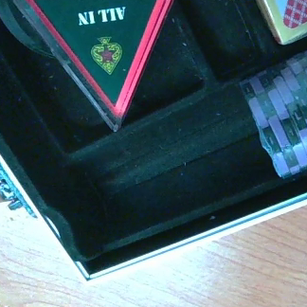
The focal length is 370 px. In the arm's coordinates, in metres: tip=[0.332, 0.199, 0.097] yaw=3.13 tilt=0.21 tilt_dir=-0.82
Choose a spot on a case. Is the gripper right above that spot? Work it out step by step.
Case: at (171, 243)
Where the gripper would land: (191, 170)
Error right in the image ≈ -0.007 m
Error up in the image ≈ -0.026 m
Image right, in the arm's axes = (cos(yaw), sin(yaw)) = (cos(3.13), sin(3.13)) = (-1.000, 0.012)
Image up, in the arm's axes = (-sin(yaw), cos(yaw)) = (-0.012, -1.000)
Move = error right · image right + error up · image up = -0.007 · (-1.000, 0.012) + (-0.026) · (-0.012, -1.000) = (0.007, 0.026) m
Target = tip + move = (0.332, 0.199) + (0.007, 0.026) = (0.339, 0.225) m
Distance to move = √(0.007² + 0.026²) = 0.027 m
Lined up (within 0.02 m)? 0.027 ≥ 0.02, so no
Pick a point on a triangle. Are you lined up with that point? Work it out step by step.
Triangle: at (106, 31)
Where the gripper would land: (191, 170)
Error right in the image ≈ -0.034 m
Error up in the image ≈ 0.060 m
Image right, in the arm's axes = (cos(yaw), sin(yaw)) = (cos(3.13), sin(3.13)) = (-1.000, 0.012)
Image up, in the arm's axes = (-sin(yaw), cos(yaw)) = (-0.012, -1.000)
Move = error right · image right + error up · image up = -0.034 · (-1.000, 0.012) + 0.060 · (-0.012, -1.000) = (0.033, -0.060) m
Target = tip + move = (0.332, 0.199) + (0.033, -0.060) = (0.365, 0.139) m
Distance to move = √(0.033² + (-0.060)²) = 0.068 m
Lined up (within 0.02 m)? 0.068 ≥ 0.02, so no
